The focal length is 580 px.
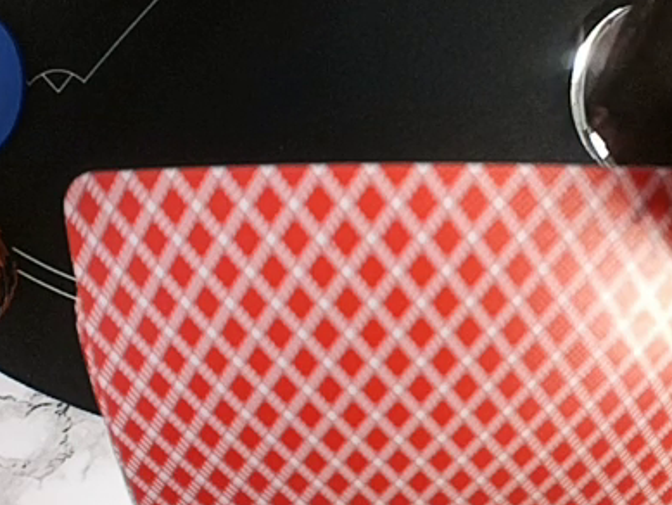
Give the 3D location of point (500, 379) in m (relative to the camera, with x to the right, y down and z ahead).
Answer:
(0.014, 0.011, 0.048)

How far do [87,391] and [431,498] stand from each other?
0.595ft

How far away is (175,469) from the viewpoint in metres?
0.054

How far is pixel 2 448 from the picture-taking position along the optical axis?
8.48 inches

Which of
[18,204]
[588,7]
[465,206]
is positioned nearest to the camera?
[465,206]

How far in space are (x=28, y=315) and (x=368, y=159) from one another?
13.2cm

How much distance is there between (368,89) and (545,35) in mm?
55

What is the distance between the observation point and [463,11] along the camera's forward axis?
15.5 cm

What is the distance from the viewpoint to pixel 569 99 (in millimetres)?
163

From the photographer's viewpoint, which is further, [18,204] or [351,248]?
[18,204]

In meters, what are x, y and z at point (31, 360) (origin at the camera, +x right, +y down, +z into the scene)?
(-0.114, 0.040, 0.196)

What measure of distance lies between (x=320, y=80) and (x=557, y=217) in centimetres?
13.0

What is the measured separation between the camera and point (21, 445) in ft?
0.702

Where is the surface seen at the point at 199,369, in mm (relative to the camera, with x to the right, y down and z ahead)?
(-12, 10, 50)

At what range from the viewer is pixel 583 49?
0.515 feet

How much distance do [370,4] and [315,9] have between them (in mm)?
16

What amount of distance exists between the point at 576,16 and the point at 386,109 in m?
0.065

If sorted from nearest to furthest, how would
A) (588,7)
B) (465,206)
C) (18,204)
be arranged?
(465,206) < (588,7) < (18,204)

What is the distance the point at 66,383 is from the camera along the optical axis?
199 millimetres

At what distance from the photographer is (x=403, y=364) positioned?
0.159ft

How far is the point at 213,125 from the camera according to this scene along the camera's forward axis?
168 mm

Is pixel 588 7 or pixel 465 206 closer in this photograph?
pixel 465 206

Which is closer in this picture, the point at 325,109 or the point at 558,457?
the point at 558,457
